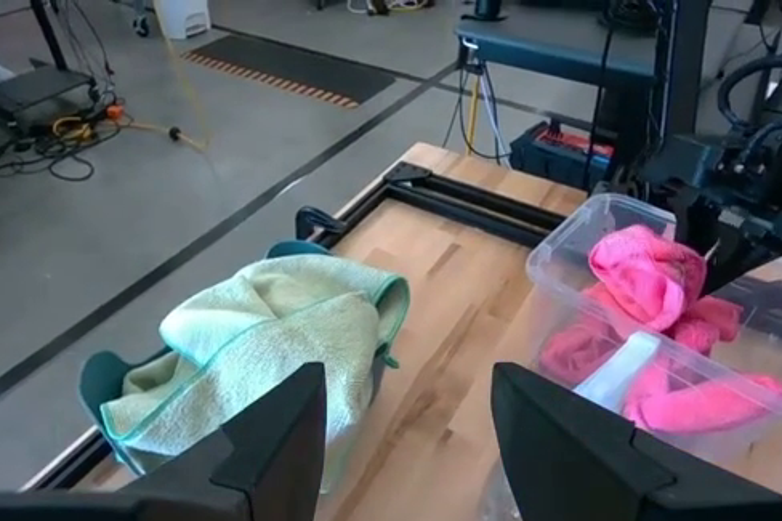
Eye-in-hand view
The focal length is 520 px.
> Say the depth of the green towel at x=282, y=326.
It's roughly 15.6 inches from the lens.
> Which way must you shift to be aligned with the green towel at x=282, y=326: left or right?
Left!
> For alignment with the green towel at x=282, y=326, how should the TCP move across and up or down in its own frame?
Move 2.9 inches left and 4.1 inches down.
